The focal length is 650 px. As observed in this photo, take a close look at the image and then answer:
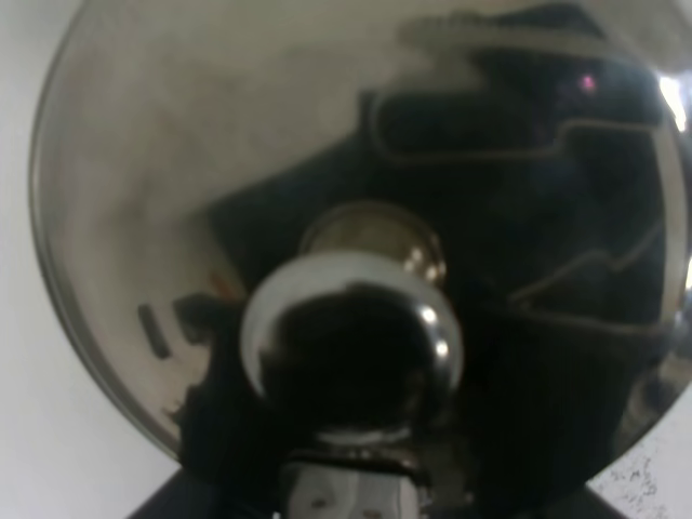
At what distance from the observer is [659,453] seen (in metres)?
0.17

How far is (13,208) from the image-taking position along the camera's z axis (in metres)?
0.17

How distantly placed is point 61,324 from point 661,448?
160 mm

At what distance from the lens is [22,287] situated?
178 millimetres

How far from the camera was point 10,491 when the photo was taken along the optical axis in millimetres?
203

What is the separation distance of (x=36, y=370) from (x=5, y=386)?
1.2 centimetres

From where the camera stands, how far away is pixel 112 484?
198 millimetres

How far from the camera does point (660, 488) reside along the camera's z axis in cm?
17.6

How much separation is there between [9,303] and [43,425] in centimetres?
3.9

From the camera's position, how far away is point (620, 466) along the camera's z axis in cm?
17.5

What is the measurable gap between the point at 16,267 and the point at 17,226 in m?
0.01

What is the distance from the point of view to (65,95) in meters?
0.15

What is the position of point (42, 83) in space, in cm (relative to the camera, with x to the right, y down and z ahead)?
(-7.3, -4.3, 15.7)

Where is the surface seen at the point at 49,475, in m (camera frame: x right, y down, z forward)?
(-0.091, 0.064, 0.199)
